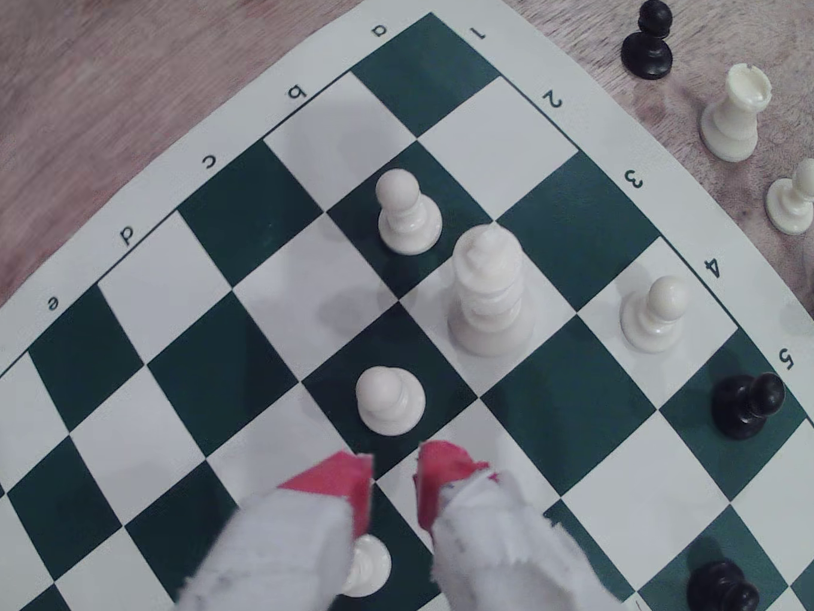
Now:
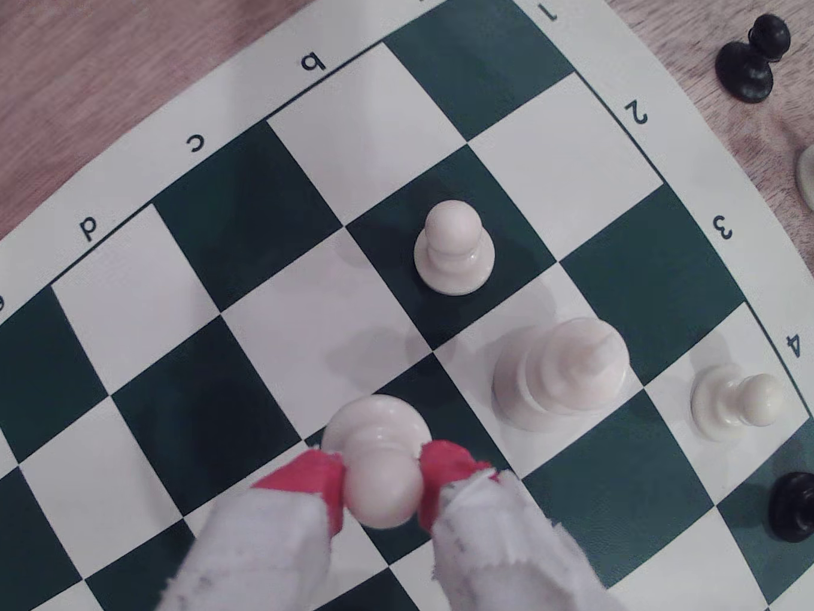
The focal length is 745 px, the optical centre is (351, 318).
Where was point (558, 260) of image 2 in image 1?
[495, 220]
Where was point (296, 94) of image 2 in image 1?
[285, 118]
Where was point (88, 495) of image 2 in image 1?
[129, 446]
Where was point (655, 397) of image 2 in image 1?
[588, 320]
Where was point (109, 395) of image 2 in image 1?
[145, 365]
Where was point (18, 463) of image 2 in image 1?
[69, 432]
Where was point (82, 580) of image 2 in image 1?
[123, 527]
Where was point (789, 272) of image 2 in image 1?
[700, 208]
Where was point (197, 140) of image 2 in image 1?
[210, 159]
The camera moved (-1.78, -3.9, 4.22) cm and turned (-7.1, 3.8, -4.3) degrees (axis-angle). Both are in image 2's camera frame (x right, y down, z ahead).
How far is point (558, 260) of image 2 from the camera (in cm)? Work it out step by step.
Match in image 1: (495, 220)
Lens distortion: small
Without the rotation = (495, 220) rotated by (7.1, -3.8, 4.3) degrees = (458, 135)
Shift in y = 135 − 260 = -125 px
Pixels from centre = 135 − 318 = -183 px
Depth = (focal length × move down − pixels from centre × move ahead) / shift = (745 × (-3.9) − (-183) × 4.22) / (-125) = (-2905.5 − (-772.26)) / (-125) = -2133.24 / (-125) = 17.1 cm
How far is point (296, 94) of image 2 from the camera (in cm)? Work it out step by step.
Match in image 1: (285, 118)
Lens distortion: too large to triangulate
Depth ≈ 18.5 cm
